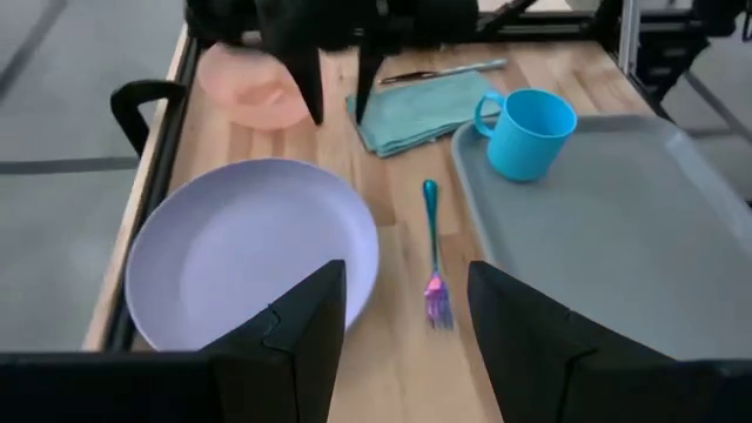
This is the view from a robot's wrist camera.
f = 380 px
If the gripper pushed the blue mug sideways away from itself, which way would the blue mug slide, right or left, from the camera's view?
right
If the blue mug were nudged away from the picture's centre line, which way would it travel, left or right?
right
